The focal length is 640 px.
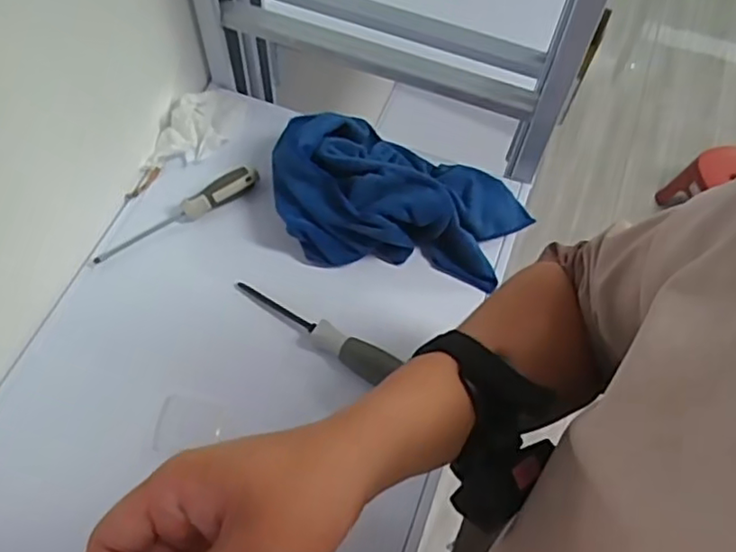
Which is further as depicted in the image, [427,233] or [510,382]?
[427,233]

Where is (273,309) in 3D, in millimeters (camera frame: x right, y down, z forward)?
(-93, 33, 639)

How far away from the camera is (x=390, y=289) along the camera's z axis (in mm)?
671

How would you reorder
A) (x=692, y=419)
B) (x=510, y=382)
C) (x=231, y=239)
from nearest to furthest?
(x=692, y=419)
(x=510, y=382)
(x=231, y=239)

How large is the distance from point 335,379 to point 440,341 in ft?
0.783

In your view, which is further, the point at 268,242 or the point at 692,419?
the point at 268,242

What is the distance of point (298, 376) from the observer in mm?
625

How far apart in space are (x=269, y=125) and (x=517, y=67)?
0.303 metres

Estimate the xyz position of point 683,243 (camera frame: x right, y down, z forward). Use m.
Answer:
(0.165, -0.017, 0.331)

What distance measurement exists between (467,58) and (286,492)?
560 mm

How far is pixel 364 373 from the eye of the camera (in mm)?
596

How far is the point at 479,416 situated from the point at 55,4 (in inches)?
23.37

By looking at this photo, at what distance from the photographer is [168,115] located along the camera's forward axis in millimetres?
726

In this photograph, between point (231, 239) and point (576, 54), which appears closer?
point (576, 54)

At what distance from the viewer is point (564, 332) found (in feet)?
1.289

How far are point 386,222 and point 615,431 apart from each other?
0.399 metres

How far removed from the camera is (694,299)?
26.6 cm

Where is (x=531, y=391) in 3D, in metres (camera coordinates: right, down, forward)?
(0.092, 0.065, 0.359)

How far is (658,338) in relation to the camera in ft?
0.883

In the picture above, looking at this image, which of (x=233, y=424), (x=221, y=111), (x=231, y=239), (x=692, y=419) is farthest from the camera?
(x=221, y=111)

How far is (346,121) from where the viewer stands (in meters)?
0.697

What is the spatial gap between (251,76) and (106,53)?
6.78 inches

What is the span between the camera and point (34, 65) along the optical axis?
68.9 centimetres
